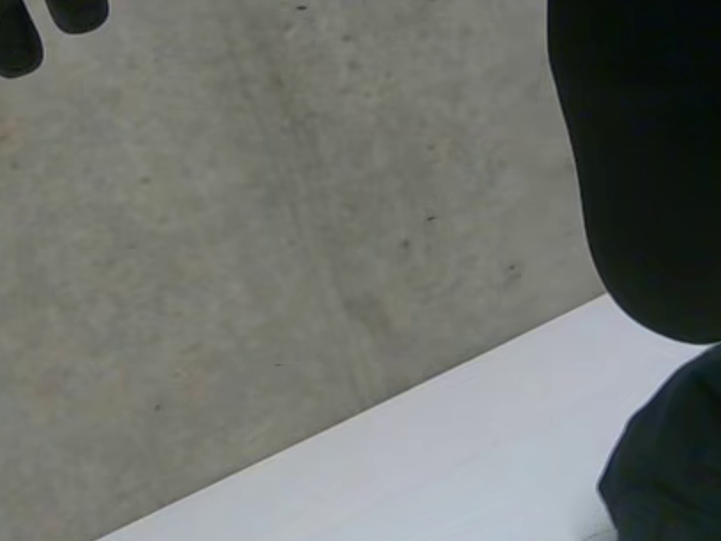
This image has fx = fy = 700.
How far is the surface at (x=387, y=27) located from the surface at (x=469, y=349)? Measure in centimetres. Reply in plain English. As the crow flies, the surface at (x=387, y=27) to the surface at (x=469, y=349) is 36.7 centimeters.
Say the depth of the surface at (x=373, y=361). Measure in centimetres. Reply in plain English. The z-distance from the camera to the surface at (x=373, y=361) is 77.1 centimeters.
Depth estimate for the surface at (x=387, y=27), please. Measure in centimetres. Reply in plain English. The distance from the camera to the surface at (x=387, y=27) is 72.7 centimeters.
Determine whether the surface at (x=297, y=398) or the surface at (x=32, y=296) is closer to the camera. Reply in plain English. From the camera's viewpoint, the closer of the surface at (x=297, y=398) and the surface at (x=32, y=296) is the surface at (x=32, y=296).
